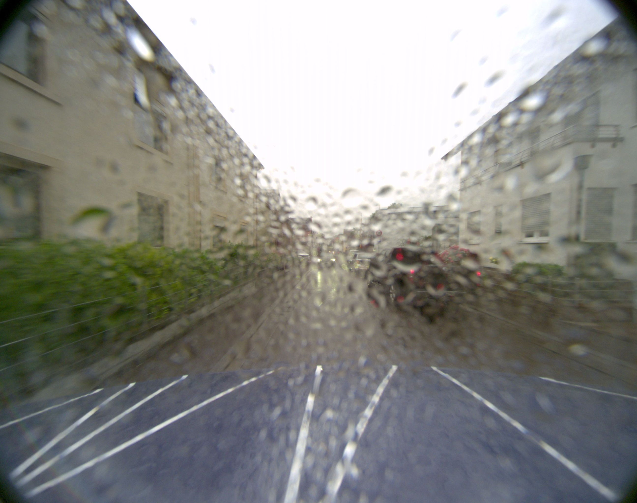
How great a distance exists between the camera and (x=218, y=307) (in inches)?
199

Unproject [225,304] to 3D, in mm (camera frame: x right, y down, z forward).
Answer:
(-2284, 1229, 5444)

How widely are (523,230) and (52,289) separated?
36.8 feet

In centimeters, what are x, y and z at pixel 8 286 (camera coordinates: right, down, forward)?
(-308, 33, 222)

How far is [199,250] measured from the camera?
8.10 m

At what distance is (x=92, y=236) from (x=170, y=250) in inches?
85.5

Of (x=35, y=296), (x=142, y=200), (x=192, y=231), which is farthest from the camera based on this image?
(x=192, y=231)

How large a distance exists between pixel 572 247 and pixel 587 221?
0.81 m

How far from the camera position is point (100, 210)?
4.63m

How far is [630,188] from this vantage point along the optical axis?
5.76m

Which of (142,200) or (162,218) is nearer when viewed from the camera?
(142,200)

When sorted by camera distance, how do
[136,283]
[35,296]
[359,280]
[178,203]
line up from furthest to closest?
[359,280], [178,203], [136,283], [35,296]

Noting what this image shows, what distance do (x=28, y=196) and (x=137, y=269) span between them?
2.34 metres

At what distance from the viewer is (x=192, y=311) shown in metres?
4.35

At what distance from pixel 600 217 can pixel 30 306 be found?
1131cm

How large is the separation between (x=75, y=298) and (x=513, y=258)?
11.1 m

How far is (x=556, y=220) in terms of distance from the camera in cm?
646

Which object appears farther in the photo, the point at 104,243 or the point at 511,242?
the point at 511,242

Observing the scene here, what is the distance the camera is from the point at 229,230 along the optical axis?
10.4 meters

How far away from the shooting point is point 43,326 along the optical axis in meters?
2.22

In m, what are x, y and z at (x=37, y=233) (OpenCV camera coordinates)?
(-4.68, -0.34, 3.71)

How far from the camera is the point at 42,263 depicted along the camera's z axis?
2.58m

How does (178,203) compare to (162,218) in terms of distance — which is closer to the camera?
(162,218)
